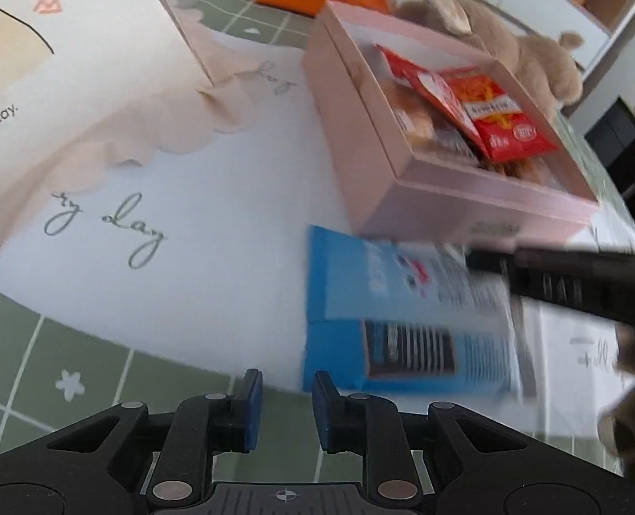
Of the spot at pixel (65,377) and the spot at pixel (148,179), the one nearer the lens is the spot at pixel (65,377).
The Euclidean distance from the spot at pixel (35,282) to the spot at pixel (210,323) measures 91 millimeters.
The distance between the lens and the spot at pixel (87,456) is 58 millimeters.
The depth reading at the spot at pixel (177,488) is 55 millimeters.
